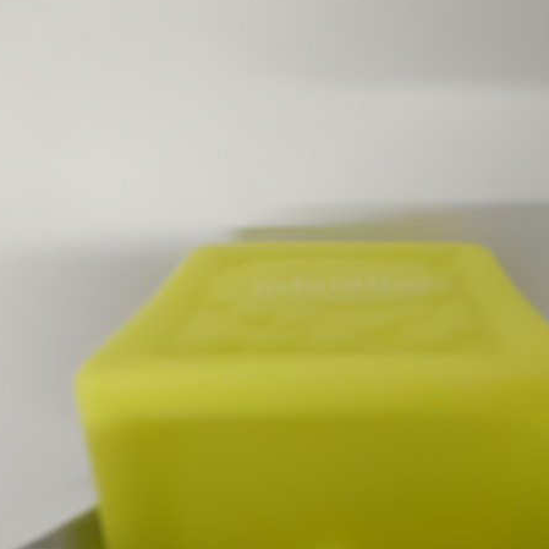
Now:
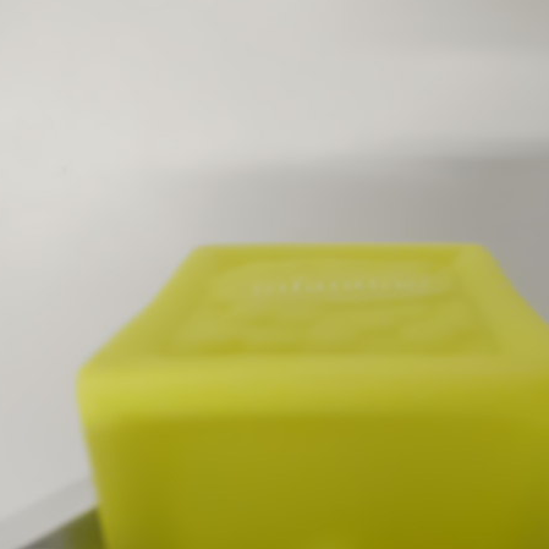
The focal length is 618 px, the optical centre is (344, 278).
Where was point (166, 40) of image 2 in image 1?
[60, 5]
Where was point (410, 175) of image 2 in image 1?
[447, 216]
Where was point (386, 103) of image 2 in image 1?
[412, 105]
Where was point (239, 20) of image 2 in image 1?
out of view
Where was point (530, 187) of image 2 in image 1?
out of view
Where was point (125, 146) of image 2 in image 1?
[3, 172]
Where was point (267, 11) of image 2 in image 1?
out of view
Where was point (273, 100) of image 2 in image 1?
[232, 101]
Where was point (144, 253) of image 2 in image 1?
[41, 333]
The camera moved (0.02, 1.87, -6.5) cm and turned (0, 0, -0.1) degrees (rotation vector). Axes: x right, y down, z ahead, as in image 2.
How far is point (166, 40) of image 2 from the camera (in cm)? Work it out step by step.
Match in image 1: (60, 5)
Lens distortion: small
With the camera's turn undone = (60, 5) rotated by (0, 0, 0.1) degrees = (60, 5)
Parallax in x = 60 - 166 = -106 px
Pixels from centre = 60 - 344 = -284 px
Depth = (focal length × move right - pixels from centre × move ahead) / parallax = (618 × 0.02 - (-284) × (-6.5)) / (-106) = (12.36 - 1846) / (-106) = -1833.64 / (-106) = 17.3 cm
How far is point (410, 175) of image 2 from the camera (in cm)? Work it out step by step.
Match in image 1: (447, 216)
Lens distortion: small
With the camera's turn undone = (447, 216) rotated by (0, 0, 0.1) degrees = (447, 216)
Parallax in y = 216 - 175 = 41 px
Pixels from centre = 216 - 278 = -62 px
Depth = (focal length × move down - pixels from centre × move ahead) / parallax = (618 × 1.87 - (-62) × (-6.5)) / 41 = (1155.66 - 403) / 41 = 752.66 / 41 = 18.4 cm
